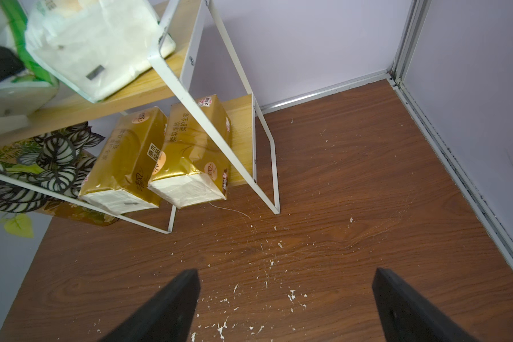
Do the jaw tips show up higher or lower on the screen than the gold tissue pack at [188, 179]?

In the photo, the jaw tips appear lower than the gold tissue pack at [188, 179].

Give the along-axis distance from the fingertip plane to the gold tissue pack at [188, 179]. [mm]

Estimated 149mm.

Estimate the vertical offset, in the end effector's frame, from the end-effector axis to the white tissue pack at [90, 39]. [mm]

Move 106mm up.

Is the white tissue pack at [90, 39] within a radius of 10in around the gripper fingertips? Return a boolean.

true

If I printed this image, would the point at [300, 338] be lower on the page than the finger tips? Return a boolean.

True.

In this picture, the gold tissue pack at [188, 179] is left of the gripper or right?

My answer: left.

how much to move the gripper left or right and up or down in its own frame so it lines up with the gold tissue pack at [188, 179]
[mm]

You'd move 113mm left and 29mm down.

